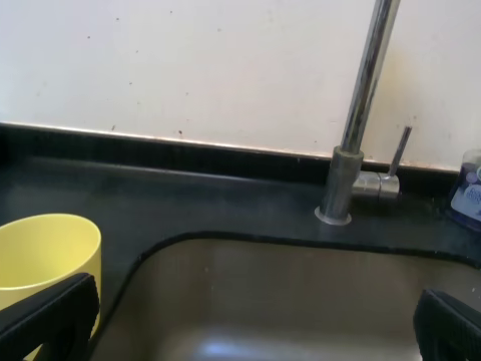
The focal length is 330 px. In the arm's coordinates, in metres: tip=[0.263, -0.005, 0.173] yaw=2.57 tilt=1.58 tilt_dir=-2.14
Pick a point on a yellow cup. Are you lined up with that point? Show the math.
Yellow cup: at (32, 258)
Spot straight below the gripper: below the picture
Offset right in the picture ≈ -0.165 m
Offset up in the picture ≈ 0.115 m
Picture right, in the arm's axes = (cos(yaw), sin(yaw)) = (cos(2.57), sin(2.57)) = (-0.841, 0.541)
Picture up, in the arm's axes = (-sin(yaw), cos(yaw)) = (-0.541, -0.841)
Move = offset right · picture right + offset up · picture up = -0.165 · (-0.841, 0.541) + 0.115 · (-0.541, -0.841) = (0.077, -0.186) m
Target = tip + move = (0.263, -0.005) + (0.077, -0.186) = (0.340, -0.191) m
Length of the move = √(0.077² + (-0.186)²) = 0.201 m
Lined up (within 0.02 m)? 0.201 ≥ 0.02, so no
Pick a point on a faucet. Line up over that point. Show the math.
Faucet: at (363, 110)
Spot straight below the gripper: below the picture
Offset right in the picture ≈ 0.121 m
Offset up in the picture ≈ 0.302 m
Picture right, in the arm's axes = (cos(yaw), sin(yaw)) = (cos(2.57), sin(2.57)) = (-0.841, 0.541)
Picture up, in the arm's axes = (-sin(yaw), cos(yaw)) = (-0.541, -0.841)
Move = offset right · picture right + offset up · picture up = 0.121 · (-0.841, 0.541) + 0.302 · (-0.541, -0.841) = (-0.265, -0.189) m
Target = tip + move = (0.263, -0.005) + (-0.265, -0.189) = (-0.002, -0.194) m
Length of the move = √((-0.265)² + (-0.189)²) = 0.325 m
Lined up already (within 0.02 m)? 0.325 ≥ 0.02, so no
